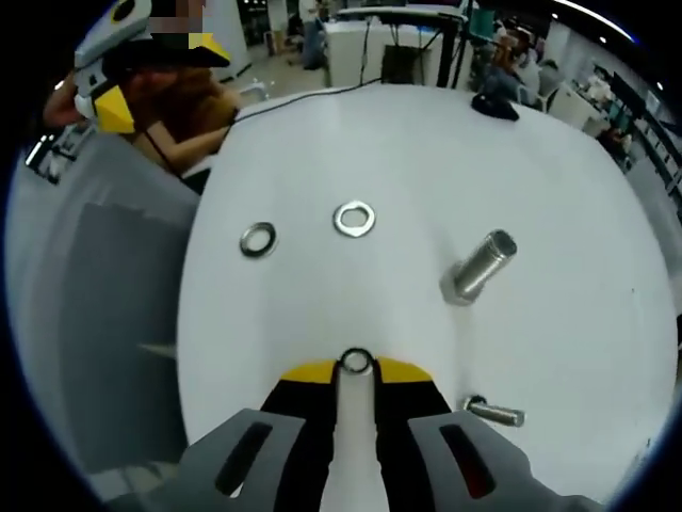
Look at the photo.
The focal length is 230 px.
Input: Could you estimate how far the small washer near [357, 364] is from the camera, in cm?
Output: 13.7cm from the camera.
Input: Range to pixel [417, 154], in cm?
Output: About 22.6cm from the camera.
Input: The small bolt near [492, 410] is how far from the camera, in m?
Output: Maybe 0.091m.
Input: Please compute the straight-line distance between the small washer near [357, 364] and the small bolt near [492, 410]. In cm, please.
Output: About 9.4cm, straight-line.
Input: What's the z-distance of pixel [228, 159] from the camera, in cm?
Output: About 24.8cm from the camera.
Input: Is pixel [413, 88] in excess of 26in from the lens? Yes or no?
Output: No.
